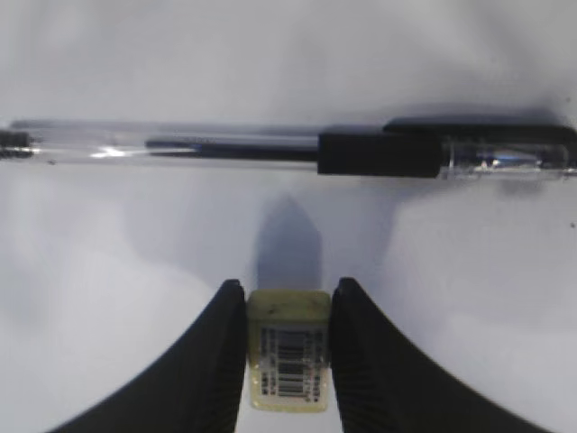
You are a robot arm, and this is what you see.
- How much is the width of the barcode label? Answer in a sentence.
- Edge to edge, the barcode label spans 1.7 cm.
- The barcode label is how far from the camera? Answer in a sentence.
- From the lens, the barcode label is about 11.4 cm away.
